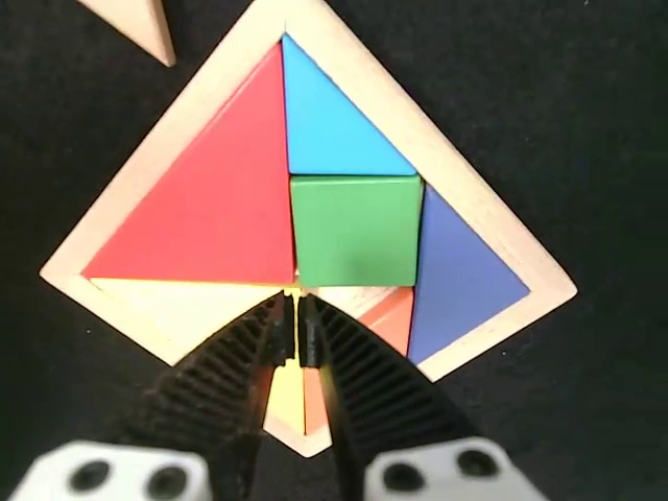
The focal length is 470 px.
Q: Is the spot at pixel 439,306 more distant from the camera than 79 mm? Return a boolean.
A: true
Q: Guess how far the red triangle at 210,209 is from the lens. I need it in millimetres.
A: 141 mm
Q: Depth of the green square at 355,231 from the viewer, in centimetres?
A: 14.1 cm
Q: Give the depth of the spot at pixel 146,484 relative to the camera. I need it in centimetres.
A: 7.2 cm
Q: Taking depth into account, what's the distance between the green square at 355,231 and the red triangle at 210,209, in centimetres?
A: 4.4 cm
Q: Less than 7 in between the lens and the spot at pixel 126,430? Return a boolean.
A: true
